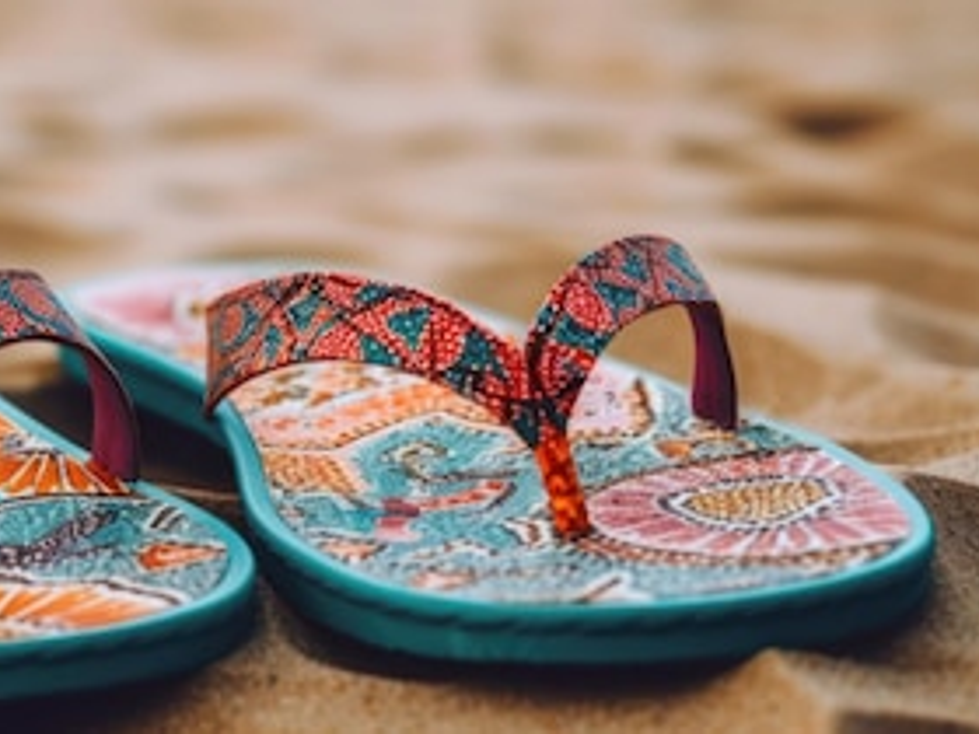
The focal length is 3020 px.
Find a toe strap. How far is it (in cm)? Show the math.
Location: (473, 347)
Opposite edges: (208, 326), (725, 354)
Size in pixels = sqrt((725 - 208)**2 + (354 - 326)**2) = 518 px
Physical size ~ 8.9 cm
Distance = focal length * physical size / size in pixels = 3020 * 8.9 / 518 = 51.9 cm
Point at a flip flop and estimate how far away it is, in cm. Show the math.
Location: (515, 470)
Opposite edges: (75, 309), (928, 581)
Size in pixels = sqrt((928 - 75)**2 + (581 - 309)**2) = 895 px
Physical size ~ 15.2 cm
Distance = focal length * physical size / size in pixels = 3020 * 15.2 / 895 = 51.3 cm
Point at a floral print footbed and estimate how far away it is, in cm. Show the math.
Location: (491, 494)
Opposite edges: (71, 305), (889, 550)
Size in pixels = sqrt((889 - 71)**2 + (550 - 305)**2) = 854 px
Physical size ~ 14.8 cm
Distance = focal length * physical size / size in pixels = 3020 * 14.8 / 854 = 52.3 cm
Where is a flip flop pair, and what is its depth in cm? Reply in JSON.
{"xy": [113, 574], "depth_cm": 49.1}
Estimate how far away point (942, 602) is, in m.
0.490
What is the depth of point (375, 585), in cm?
47.7
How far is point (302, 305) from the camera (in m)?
0.532
